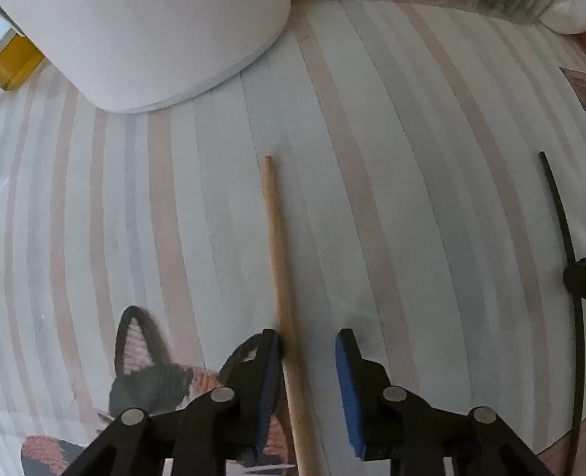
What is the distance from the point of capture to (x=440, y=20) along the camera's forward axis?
0.154 meters

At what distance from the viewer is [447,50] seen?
0.484ft

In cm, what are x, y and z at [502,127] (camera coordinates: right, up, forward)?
(12.1, 6.8, 13.6)

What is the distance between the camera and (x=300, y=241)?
0.425ft

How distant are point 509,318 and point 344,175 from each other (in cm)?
10.8

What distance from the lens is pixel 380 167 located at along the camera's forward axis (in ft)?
0.440

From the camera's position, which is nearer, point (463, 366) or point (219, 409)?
point (219, 409)

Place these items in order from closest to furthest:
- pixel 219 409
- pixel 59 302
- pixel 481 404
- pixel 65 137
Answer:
pixel 219 409 < pixel 481 404 < pixel 59 302 < pixel 65 137

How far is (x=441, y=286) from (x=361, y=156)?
7.1 centimetres

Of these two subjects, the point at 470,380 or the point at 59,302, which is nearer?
the point at 470,380

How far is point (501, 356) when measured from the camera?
113mm

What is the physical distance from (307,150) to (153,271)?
0.304ft

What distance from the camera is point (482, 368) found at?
0.369ft

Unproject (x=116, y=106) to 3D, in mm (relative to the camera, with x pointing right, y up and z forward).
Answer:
(-99, 75, 135)

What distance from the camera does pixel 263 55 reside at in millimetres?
151

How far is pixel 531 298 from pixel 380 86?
139mm

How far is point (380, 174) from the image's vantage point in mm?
133

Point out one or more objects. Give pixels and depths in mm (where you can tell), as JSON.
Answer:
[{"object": "large white round container", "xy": [147, 10]}, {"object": "striped placemat", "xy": [425, 221], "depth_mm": 128}, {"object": "light wooden chopstick", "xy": [280, 279], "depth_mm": 127}, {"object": "yellow jar", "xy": [5, 60]}]
